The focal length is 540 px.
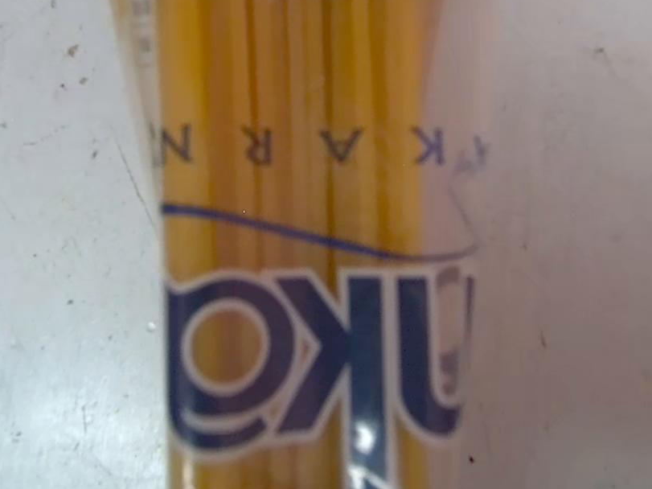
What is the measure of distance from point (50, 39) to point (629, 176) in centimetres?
16.9

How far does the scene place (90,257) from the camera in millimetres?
157

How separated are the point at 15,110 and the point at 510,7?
5.82 inches

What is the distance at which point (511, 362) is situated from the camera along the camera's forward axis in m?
0.150

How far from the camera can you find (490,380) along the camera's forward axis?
0.494 feet

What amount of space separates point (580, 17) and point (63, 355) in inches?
6.69

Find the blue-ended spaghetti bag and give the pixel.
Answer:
[300, 81]

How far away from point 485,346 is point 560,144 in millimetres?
54

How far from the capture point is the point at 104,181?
0.155 m

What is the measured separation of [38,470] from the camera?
0.161 metres

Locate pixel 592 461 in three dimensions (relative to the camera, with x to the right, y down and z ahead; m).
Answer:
(0.067, 0.050, 0.150)

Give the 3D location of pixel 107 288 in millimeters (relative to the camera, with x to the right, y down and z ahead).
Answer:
(-64, 11, 157)

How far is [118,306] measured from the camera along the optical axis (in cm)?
15.7

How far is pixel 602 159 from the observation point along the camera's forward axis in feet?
0.477

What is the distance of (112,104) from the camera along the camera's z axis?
154 mm
